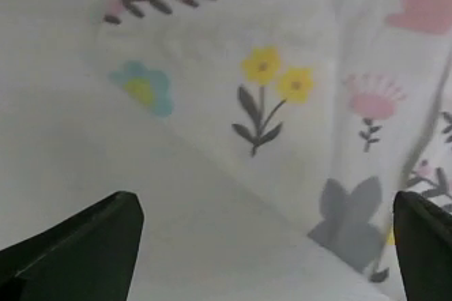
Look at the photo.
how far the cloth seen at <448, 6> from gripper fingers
~4.3 inches.
